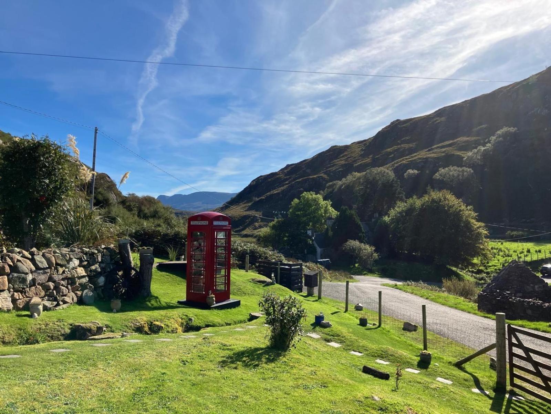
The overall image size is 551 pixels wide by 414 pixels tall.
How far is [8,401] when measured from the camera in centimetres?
365

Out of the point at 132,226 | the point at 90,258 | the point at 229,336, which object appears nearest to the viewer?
the point at 229,336

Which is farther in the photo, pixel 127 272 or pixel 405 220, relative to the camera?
pixel 405 220

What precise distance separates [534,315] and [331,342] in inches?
469

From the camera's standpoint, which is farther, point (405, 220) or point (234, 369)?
point (405, 220)

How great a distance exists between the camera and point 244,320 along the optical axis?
10789 mm

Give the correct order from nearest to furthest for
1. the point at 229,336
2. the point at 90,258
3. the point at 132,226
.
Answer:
the point at 229,336
the point at 90,258
the point at 132,226

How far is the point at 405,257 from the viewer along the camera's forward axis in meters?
49.2

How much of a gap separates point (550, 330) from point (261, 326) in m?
11.6

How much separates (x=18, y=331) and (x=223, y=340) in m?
4.00

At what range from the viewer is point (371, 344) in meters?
9.04

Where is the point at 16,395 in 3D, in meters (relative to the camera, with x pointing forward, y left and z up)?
(3.81, 2.96, -2.15)

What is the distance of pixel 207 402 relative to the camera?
13.8 feet

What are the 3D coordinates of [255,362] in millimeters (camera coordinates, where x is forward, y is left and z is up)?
(5906, 356, -2744)

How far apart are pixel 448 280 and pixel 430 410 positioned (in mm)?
26926

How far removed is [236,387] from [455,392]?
171 inches

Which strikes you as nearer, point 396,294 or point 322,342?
point 322,342

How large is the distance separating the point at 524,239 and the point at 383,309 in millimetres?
56261

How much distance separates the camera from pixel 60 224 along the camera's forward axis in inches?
421

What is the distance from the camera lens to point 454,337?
37.9ft

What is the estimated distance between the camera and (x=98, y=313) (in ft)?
28.0

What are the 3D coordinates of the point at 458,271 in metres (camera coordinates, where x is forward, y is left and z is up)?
(40.66, -22.33, -7.86)

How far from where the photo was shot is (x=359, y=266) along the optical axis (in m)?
42.1
